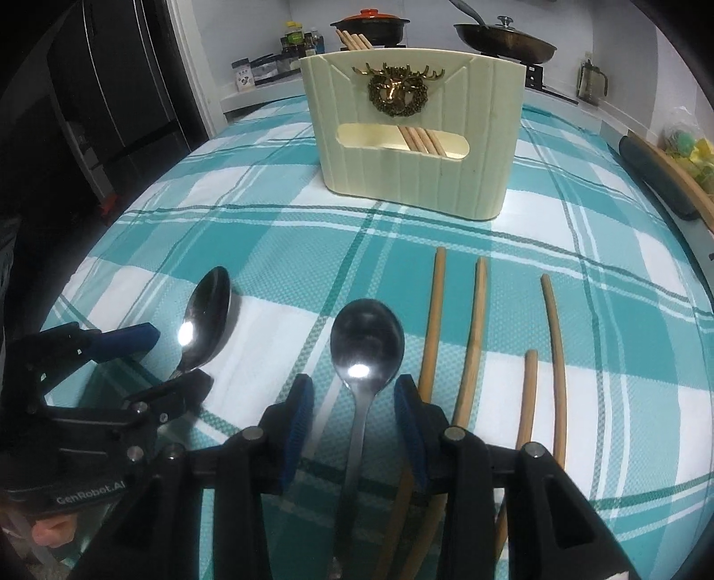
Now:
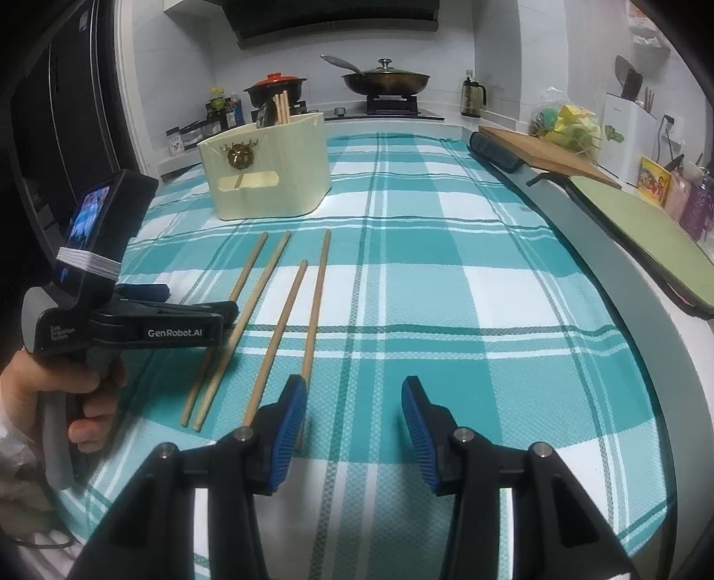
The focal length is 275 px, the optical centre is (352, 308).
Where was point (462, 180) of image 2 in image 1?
[638, 209]
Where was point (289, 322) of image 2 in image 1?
hidden
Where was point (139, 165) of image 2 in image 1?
[196, 100]
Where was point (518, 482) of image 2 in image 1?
on the gripper
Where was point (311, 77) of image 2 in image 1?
[409, 22]
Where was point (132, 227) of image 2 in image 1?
moved
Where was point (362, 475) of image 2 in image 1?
out of view
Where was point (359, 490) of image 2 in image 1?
out of view
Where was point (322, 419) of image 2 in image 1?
out of view
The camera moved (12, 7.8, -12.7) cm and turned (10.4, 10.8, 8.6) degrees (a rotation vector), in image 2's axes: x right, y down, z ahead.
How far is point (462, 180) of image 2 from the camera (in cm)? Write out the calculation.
Match in image 1: (638, 209)
Lens distortion: too large to triangulate
Depth by eye ≈ 39.9 cm
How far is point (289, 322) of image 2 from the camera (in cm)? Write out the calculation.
Match in image 1: hidden, so can't triangulate
Depth by eye ≈ 20.7 cm
